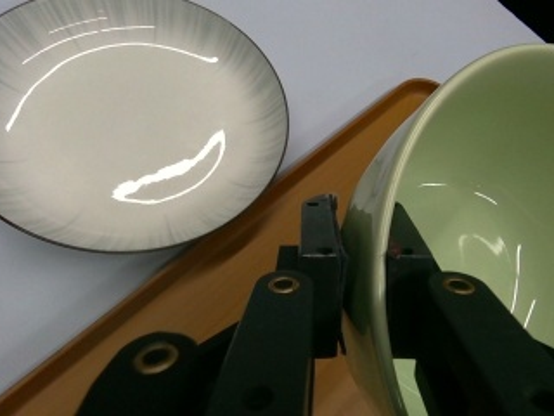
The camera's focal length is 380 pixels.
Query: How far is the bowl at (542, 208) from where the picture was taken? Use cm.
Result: That's 15.8 centimeters.
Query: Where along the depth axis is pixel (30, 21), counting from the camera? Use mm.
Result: Roughly 242 millimeters.
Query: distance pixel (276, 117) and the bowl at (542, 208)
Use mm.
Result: approx 163 millimeters
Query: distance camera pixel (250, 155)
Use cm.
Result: It's roughly 24.9 centimeters from the lens.
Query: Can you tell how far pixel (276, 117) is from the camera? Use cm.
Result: That's 25.0 centimeters.
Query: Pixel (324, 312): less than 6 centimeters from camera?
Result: No
